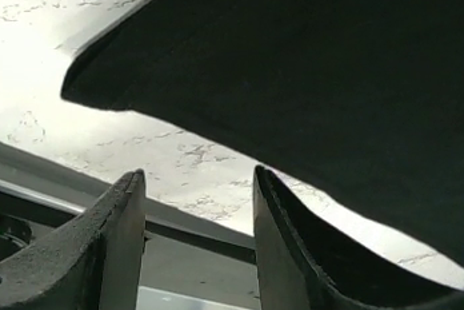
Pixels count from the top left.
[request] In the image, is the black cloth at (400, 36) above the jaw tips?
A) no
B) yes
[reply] B
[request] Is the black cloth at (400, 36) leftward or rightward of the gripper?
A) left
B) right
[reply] B
